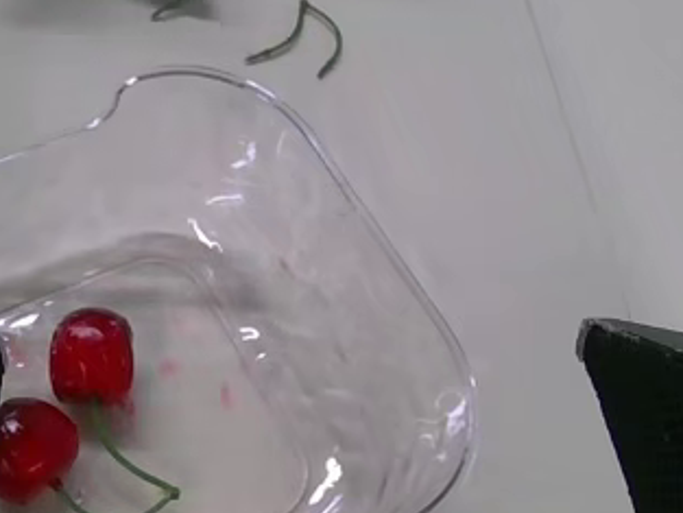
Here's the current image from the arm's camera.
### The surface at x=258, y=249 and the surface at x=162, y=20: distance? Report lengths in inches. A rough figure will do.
4 inches

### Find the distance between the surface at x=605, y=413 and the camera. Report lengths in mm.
104 millimeters

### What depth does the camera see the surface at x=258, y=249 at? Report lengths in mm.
317 millimeters

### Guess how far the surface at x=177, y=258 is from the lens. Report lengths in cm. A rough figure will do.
30 centimeters

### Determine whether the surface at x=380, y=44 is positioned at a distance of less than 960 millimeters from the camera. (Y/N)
Y

